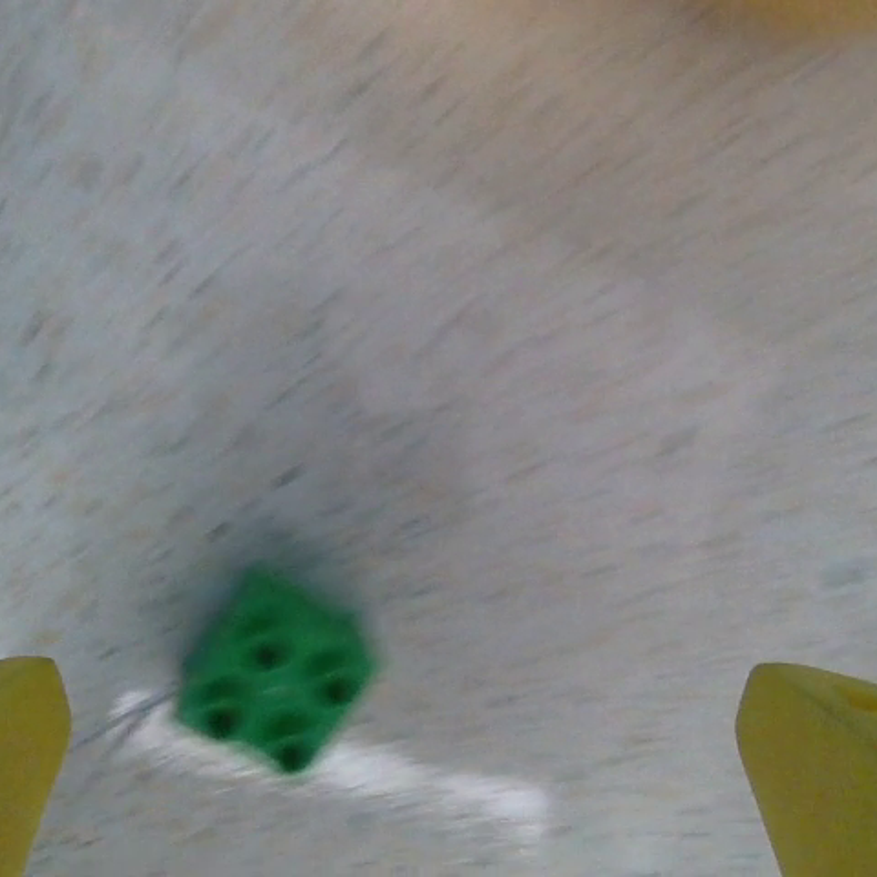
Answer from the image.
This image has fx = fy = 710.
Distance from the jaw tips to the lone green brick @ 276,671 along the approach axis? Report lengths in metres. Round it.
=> 0.04
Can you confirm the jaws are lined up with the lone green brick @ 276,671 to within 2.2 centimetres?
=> No.
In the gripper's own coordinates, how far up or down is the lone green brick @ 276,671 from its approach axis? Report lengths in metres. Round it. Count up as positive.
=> -0.03
